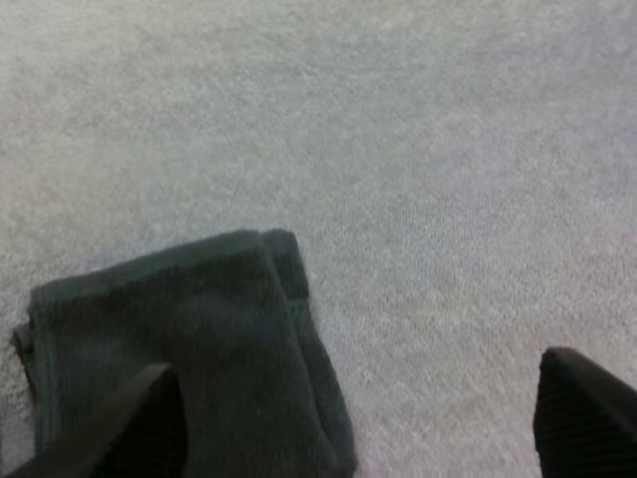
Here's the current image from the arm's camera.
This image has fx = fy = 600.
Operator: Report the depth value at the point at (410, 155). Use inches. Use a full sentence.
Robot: The depth at the point at (410, 155) is 16.5 inches.
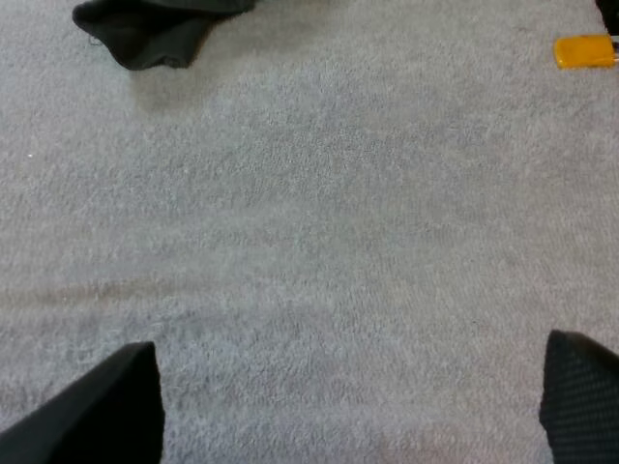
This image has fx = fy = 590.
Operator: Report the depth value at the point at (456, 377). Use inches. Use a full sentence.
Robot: The depth at the point at (456, 377) is 9.1 inches.
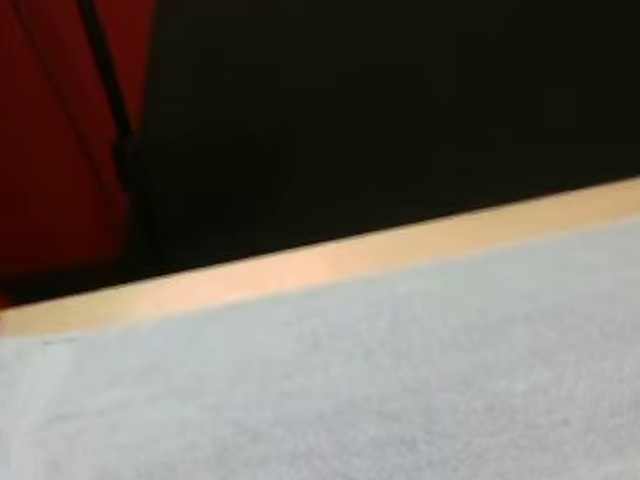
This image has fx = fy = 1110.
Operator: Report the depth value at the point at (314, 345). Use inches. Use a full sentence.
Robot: The depth at the point at (314, 345) is 29.9 inches.
